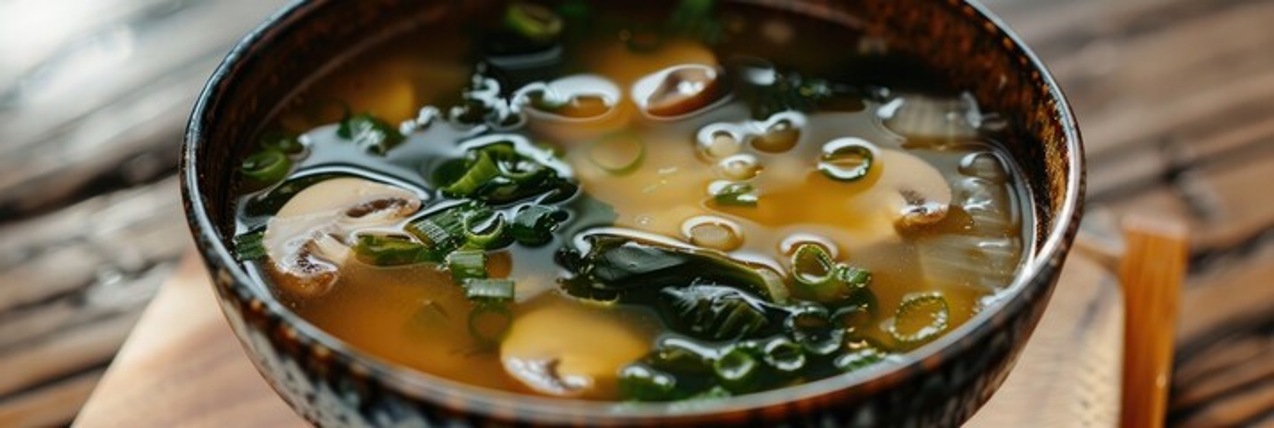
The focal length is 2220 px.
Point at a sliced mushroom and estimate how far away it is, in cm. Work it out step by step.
Position in the image: (329, 229)
Opposite edges: (273, 266), (395, 186)
Apparent span = √((395 - 273)² + (266 - 186)²) = 146 px
Actual span ≈ 2.5 cm
Depth = focal length × actual span / apparent span = 2220 × 2.5 / 146 = 38.0 cm
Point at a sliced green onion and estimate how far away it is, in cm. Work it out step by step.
Position in the image: (389, 250)
Opposite edges: (354, 246), (436, 261)
Apparent span = √((436 - 354)² + (261 - 246)²) = 83 px
Actual span ≈ 1.4 cm
Depth = focal length × actual span / apparent span = 2220 × 1.4 / 83 = 37.4 cm
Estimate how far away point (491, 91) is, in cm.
42.1
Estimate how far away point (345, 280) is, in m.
0.368
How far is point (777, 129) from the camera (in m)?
0.411
